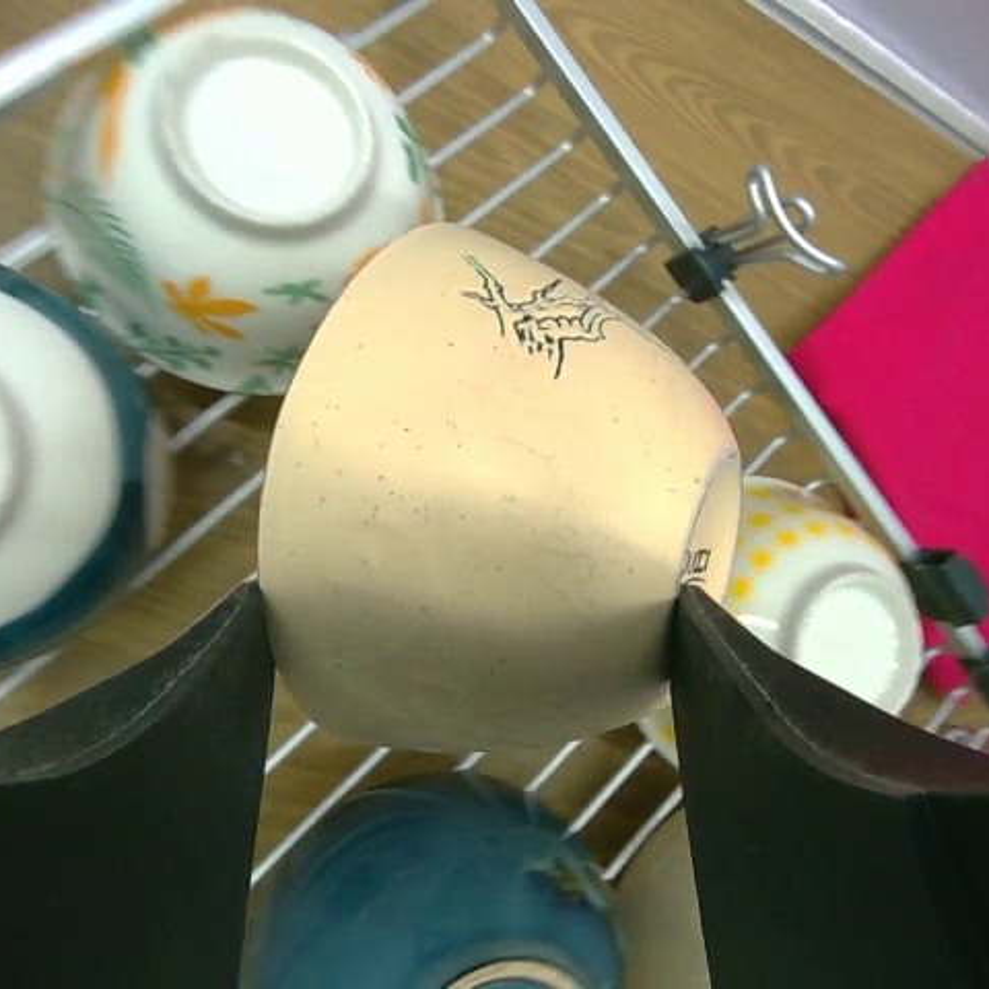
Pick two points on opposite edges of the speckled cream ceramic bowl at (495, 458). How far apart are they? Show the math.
Physical span ≈ 9.1 cm
Edges: (367, 740), (608, 306)
Span in pixels = √((608 - 367)² + (740 - 306)²) = 496 px
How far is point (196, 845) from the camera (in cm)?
9.8
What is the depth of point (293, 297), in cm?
22.3
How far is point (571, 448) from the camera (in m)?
0.129
